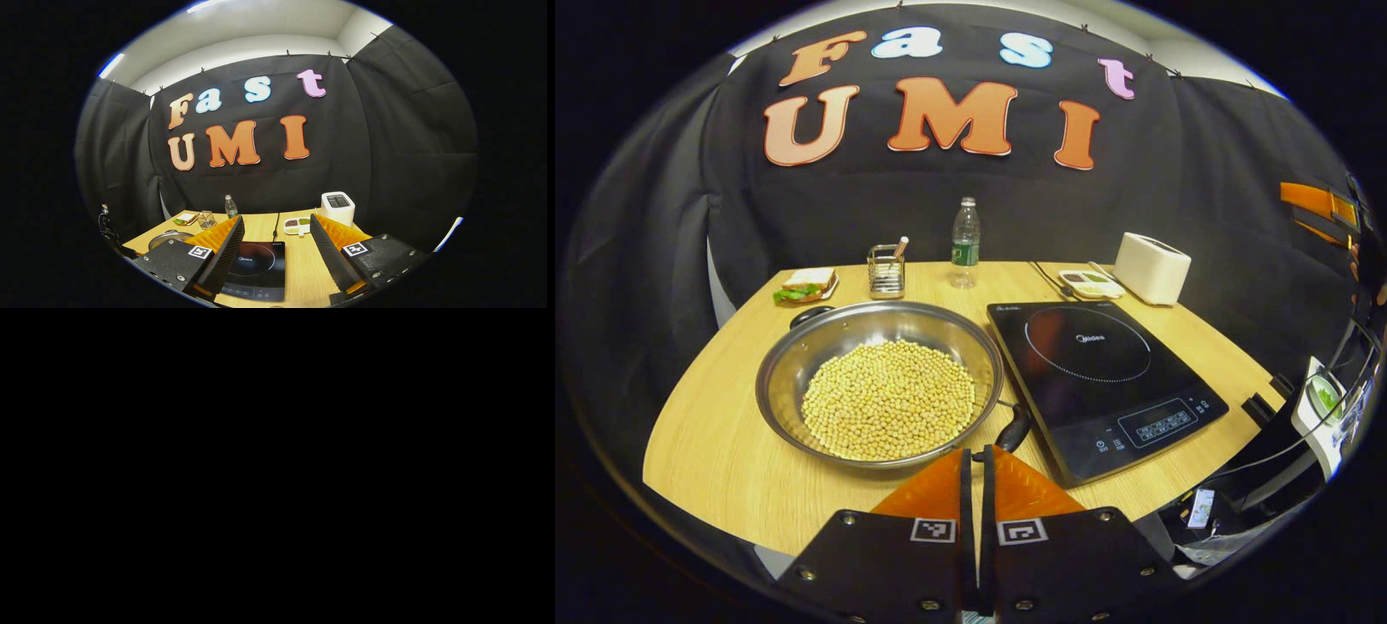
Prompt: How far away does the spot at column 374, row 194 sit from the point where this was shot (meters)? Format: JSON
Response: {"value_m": 0.745}

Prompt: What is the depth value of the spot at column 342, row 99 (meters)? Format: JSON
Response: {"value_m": 0.816}

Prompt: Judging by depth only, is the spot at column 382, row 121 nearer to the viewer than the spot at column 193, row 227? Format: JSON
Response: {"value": false}

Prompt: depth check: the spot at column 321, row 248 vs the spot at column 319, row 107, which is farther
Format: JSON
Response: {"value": "spot at column 319, row 107"}

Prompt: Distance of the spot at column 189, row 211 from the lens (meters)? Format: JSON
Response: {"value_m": 0.823}

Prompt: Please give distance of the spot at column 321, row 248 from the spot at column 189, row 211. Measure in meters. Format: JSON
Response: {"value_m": 1.075}

